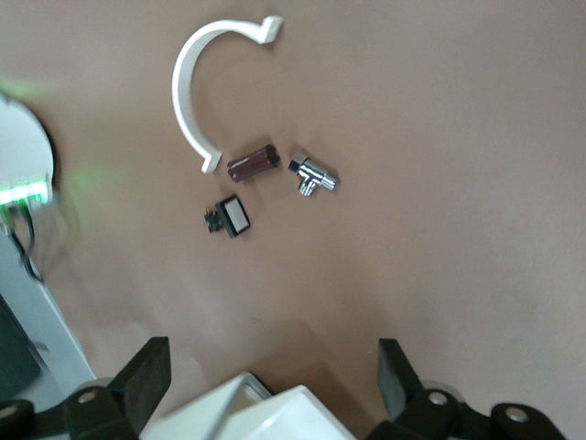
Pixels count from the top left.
closer to camera: the white clip near column 182, row 93 or the spot at column 258, row 335?
A: the white clip near column 182, row 93
B: the spot at column 258, row 335
A
From the spot at column 564, row 27, how far is the white clip near column 182, row 93?
A: 66.5 in
B: 15.4 in
C: 32.0 in
D: 7.4 in
B
Depth of the spot at column 362, row 50 from the viewer?
A: 14.1 in
B: 9.7 in
A
